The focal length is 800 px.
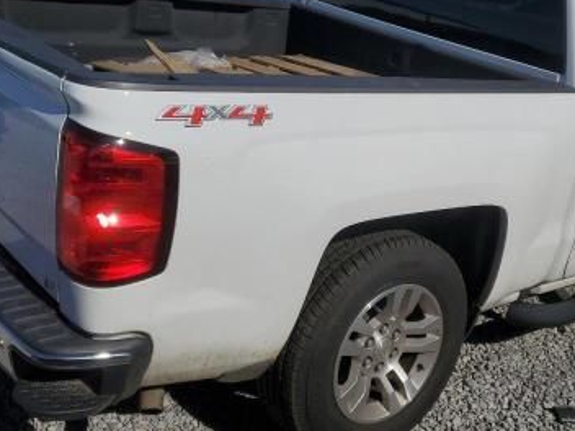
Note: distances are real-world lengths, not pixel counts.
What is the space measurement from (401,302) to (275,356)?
523mm

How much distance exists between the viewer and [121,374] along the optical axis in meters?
2.17

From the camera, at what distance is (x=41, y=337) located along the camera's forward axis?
2161 millimetres

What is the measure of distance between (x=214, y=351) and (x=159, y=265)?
0.37 metres

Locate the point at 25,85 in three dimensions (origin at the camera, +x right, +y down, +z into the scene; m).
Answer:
(-0.70, -0.35, 2.21)

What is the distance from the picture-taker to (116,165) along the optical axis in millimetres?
2012

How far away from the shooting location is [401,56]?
360cm

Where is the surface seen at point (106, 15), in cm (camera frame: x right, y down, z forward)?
(-85, -95, 384)

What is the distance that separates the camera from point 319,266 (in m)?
2.57

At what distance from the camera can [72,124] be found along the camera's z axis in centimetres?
201

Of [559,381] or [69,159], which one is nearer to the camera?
[69,159]

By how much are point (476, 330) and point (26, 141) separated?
246cm

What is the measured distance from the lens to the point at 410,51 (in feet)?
11.7

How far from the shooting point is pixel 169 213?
2.10 m

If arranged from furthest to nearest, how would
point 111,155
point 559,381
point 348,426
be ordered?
point 559,381 > point 348,426 > point 111,155

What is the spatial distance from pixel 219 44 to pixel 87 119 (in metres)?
2.31

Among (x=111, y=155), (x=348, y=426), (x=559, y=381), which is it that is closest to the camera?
(x=111, y=155)

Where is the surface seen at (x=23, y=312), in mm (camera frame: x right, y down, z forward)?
(-716, 264, 2261)

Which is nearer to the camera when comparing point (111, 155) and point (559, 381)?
point (111, 155)

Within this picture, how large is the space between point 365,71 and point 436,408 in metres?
1.60

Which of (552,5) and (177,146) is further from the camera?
(552,5)

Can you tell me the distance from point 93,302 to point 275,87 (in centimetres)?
75

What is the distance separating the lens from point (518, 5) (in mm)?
3254
